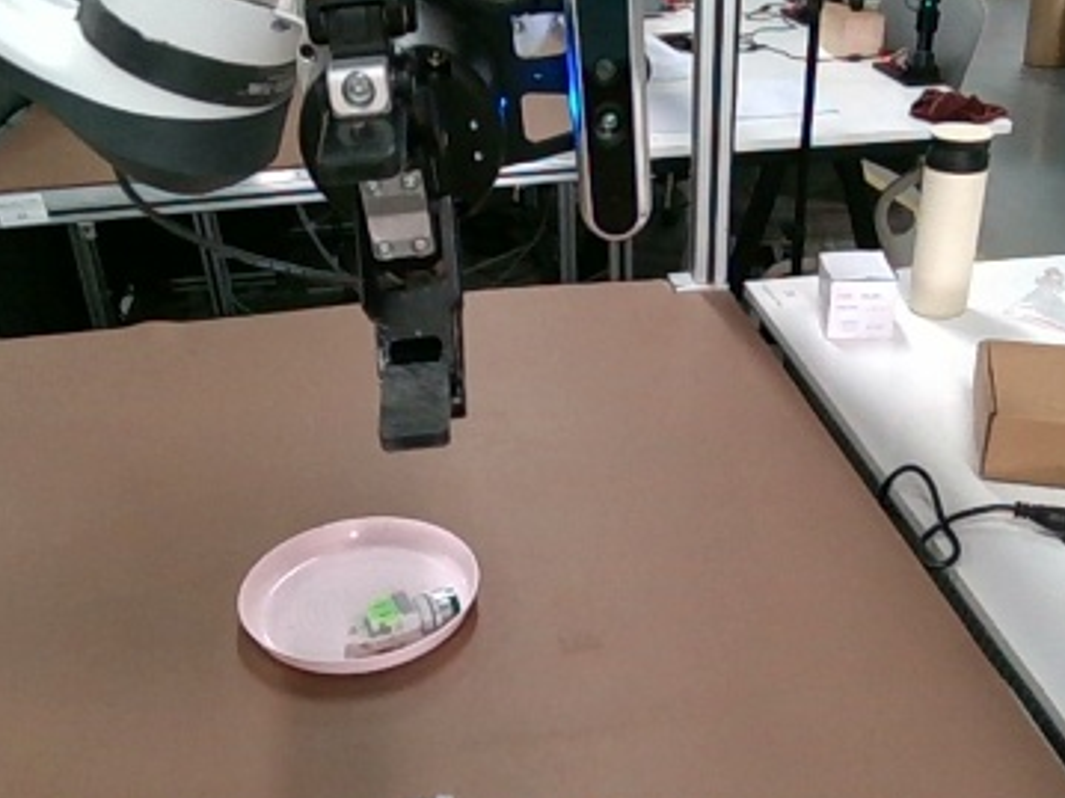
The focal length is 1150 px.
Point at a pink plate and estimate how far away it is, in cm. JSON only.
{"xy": [307, 591], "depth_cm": 90.0}
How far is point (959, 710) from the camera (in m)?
0.78
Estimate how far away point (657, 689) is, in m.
0.80
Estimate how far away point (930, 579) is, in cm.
90.1
